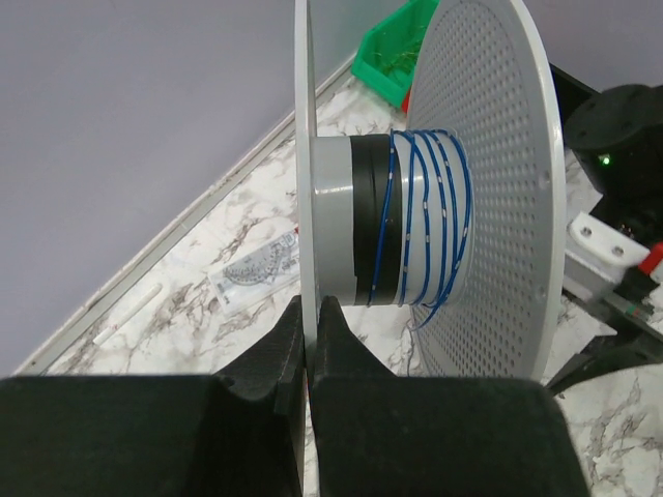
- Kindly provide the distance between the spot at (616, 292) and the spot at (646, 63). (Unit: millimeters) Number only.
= 590
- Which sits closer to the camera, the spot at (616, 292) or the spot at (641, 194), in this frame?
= spot at (616, 292)
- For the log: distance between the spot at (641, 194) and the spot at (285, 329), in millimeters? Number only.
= 300
